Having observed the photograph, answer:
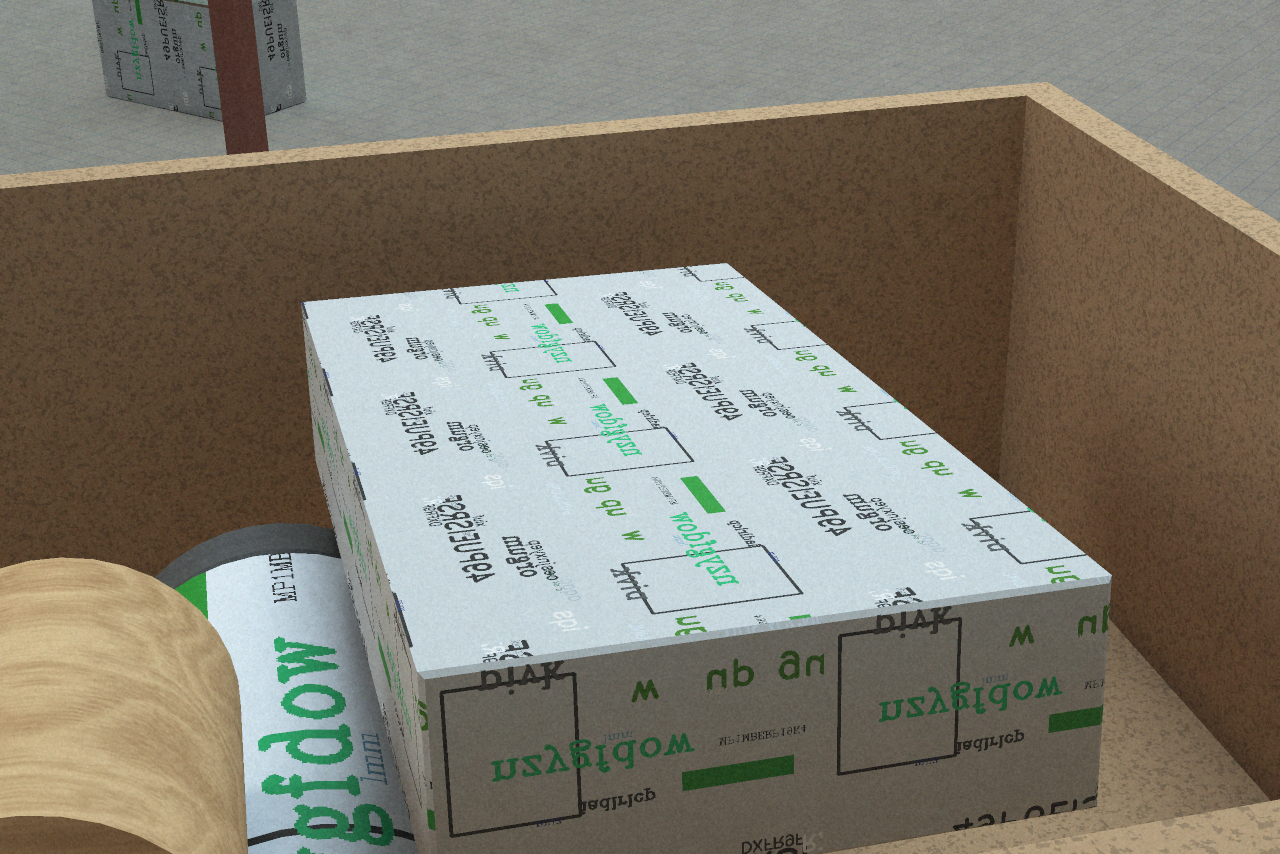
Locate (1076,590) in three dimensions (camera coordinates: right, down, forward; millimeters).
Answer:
(61, 23, 257)

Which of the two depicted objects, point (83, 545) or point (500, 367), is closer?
point (500, 367)

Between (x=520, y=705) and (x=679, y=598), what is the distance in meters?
0.029

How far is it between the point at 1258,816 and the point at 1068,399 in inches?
10.68

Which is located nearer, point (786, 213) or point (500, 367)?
point (500, 367)

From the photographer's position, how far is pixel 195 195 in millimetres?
436

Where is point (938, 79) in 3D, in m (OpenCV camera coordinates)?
(0.618, -0.719, 3.790)

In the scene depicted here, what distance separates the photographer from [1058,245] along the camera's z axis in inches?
18.42

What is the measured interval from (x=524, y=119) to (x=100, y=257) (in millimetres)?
3208

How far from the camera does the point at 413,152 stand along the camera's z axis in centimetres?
44.4

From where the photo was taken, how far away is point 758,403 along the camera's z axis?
0.333 m

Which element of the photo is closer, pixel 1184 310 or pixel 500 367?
pixel 500 367

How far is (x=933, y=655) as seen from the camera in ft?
0.836

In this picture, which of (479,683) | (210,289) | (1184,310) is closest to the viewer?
(479,683)

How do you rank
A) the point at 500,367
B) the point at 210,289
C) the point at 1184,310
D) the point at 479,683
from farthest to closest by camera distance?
the point at 210,289, the point at 1184,310, the point at 500,367, the point at 479,683

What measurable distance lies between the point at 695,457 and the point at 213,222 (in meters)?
0.181

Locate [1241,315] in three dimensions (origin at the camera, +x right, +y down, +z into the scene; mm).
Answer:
(127, -23, 386)

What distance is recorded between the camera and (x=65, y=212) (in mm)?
430

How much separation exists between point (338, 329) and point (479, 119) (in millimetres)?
3277

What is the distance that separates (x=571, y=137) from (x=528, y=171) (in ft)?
0.044

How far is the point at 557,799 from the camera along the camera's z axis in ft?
0.811

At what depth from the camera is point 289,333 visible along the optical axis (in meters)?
0.456

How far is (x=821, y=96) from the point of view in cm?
369.5
